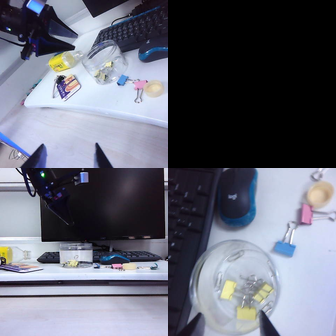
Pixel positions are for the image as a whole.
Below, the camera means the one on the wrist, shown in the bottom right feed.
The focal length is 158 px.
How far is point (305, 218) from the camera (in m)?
0.21
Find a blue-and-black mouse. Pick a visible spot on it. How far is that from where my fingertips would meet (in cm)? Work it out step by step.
Where the fingertips would meet: pixel (231, 316), depth ≈ 9.5 cm
Blue-and-black mouse: pixel (237, 196), depth ≈ 21.0 cm
Forward = object depth - fingertip depth = 21.0 - 9.5 = 11.5 cm
Right of the fingertips ≈ -0.3 cm
Down from the fingertips ≈ -11.2 cm
Straight-line distance = √(forward² + right² + down²) = √(11.5² + (-0.3)² + (-11.2)²) = 16.1 cm
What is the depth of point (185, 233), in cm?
23.5
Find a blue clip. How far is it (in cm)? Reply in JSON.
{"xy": [285, 247], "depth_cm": 21.4}
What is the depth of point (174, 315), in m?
0.22
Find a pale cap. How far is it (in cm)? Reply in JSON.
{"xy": [320, 194], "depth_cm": 21.5}
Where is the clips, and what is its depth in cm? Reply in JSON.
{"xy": [246, 313], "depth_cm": 21.7}
